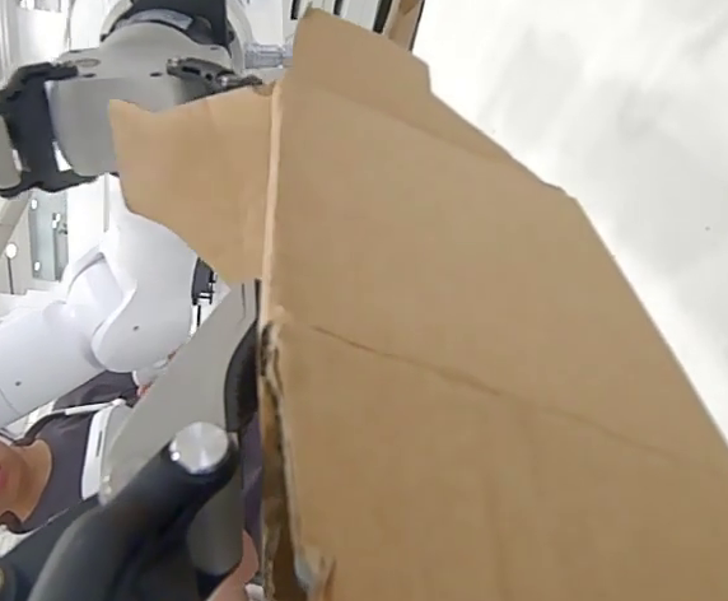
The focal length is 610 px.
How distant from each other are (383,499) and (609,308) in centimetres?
6.0

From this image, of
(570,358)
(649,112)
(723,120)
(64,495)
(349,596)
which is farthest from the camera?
(64,495)

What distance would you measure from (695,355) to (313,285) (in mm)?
265

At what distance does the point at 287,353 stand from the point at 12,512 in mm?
938

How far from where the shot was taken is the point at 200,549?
81mm

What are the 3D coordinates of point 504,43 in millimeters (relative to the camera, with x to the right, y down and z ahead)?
(103, -195, 454)

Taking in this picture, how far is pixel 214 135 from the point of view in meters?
0.147

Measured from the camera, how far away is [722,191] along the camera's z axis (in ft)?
0.910

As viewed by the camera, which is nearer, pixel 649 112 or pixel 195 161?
pixel 195 161

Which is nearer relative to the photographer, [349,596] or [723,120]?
[349,596]

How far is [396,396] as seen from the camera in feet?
0.248

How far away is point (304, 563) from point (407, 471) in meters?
0.016

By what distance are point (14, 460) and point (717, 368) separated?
35.15 inches

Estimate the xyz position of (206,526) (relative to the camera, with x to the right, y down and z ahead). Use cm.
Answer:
(-2.2, 3.0, 8.1)

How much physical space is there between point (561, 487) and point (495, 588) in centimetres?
1.7

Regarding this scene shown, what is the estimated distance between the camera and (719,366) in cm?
27.8

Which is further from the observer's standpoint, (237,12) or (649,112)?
(649,112)

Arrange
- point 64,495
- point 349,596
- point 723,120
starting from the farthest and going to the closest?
point 64,495
point 723,120
point 349,596

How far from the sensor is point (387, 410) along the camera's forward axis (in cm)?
7.4

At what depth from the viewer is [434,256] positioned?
96 millimetres

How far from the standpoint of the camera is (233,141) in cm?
14.4

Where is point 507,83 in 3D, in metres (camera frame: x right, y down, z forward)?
(0.103, -0.163, 0.450)

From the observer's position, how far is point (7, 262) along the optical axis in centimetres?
554.3
